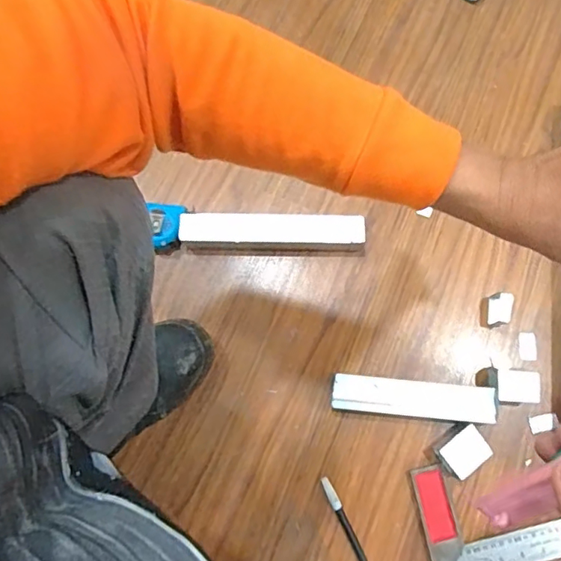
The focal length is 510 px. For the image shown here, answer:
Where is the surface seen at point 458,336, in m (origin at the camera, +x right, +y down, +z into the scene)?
(0.235, 0.071, 0.656)

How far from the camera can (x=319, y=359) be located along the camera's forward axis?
25.83 inches

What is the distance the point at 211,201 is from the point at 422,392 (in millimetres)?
376

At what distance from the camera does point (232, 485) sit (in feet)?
2.04

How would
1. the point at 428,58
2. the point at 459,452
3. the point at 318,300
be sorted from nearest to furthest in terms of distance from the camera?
the point at 459,452 → the point at 318,300 → the point at 428,58

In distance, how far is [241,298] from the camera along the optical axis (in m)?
0.69

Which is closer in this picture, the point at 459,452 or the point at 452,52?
the point at 459,452

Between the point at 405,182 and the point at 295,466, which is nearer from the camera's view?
the point at 405,182

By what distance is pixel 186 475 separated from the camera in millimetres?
619

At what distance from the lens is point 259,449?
63.1 cm

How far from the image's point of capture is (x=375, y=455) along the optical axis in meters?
0.63

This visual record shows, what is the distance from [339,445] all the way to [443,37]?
62.8cm

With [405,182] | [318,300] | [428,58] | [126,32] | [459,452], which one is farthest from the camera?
[428,58]

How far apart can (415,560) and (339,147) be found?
523 mm

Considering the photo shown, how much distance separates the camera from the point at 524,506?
0.31m

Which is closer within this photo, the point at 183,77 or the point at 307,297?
the point at 183,77

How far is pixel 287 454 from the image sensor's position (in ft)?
2.07

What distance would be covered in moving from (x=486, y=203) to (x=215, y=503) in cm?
48.9

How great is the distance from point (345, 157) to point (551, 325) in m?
0.51

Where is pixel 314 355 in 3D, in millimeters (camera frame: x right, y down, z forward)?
(46, 93, 657)

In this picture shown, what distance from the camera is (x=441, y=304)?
0.67 meters

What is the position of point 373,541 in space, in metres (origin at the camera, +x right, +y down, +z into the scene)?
(0.109, 0.293, 0.606)

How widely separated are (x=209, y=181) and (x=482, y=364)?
1.466ft
